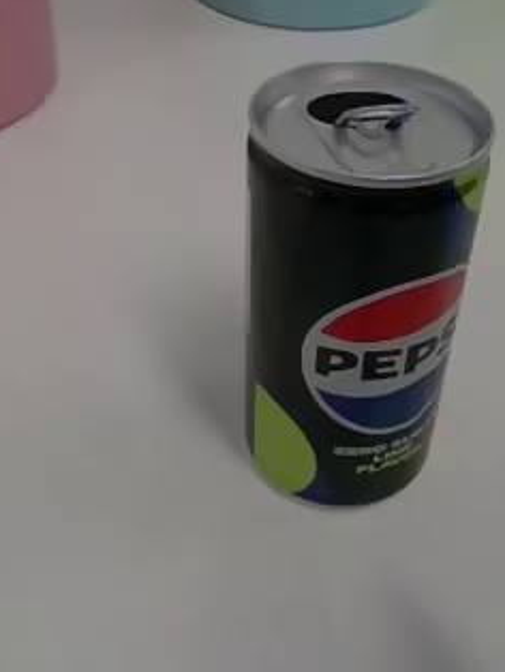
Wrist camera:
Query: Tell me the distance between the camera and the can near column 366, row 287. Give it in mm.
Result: 172
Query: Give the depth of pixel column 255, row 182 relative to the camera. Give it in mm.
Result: 175
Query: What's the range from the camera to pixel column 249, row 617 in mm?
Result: 202
